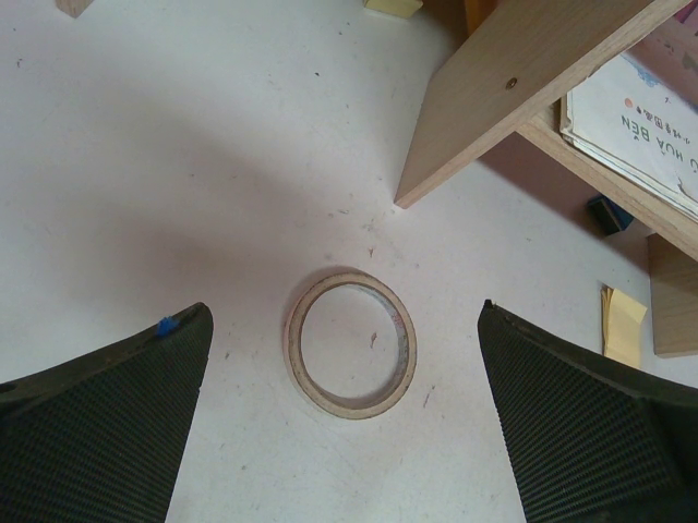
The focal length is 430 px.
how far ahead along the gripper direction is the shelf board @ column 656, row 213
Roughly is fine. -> It's 11 centimetres.
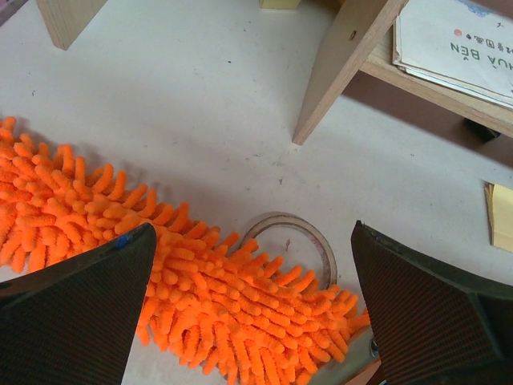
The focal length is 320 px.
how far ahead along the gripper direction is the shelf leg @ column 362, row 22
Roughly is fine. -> It's 16 centimetres.
